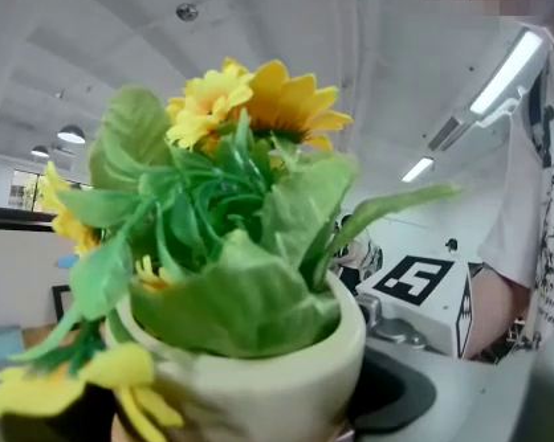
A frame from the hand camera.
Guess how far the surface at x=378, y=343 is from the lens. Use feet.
Roughly 0.4 feet

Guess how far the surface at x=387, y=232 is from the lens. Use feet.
Roughly 16.3 feet

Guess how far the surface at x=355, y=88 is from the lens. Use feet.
Roughly 8.5 feet

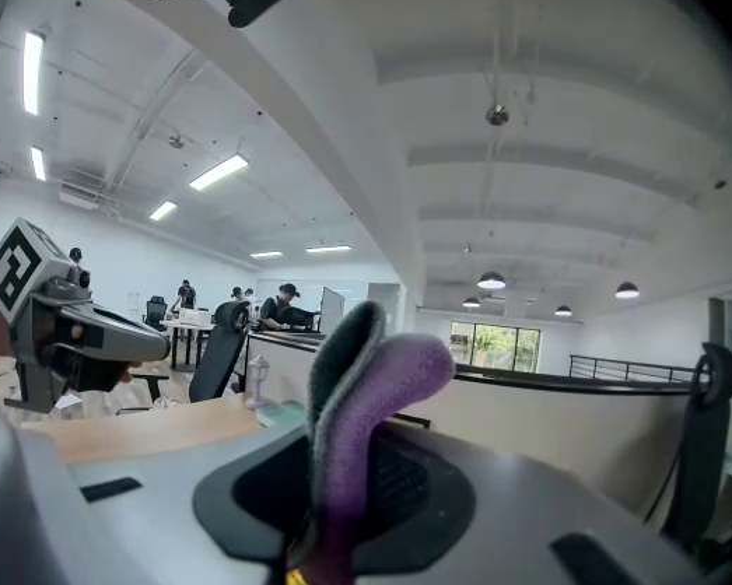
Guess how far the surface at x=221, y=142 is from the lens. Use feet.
Roughly 7.7 feet

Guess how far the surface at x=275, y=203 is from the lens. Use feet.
Roughly 13.2 feet

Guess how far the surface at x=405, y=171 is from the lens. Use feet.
Roughly 10.2 feet

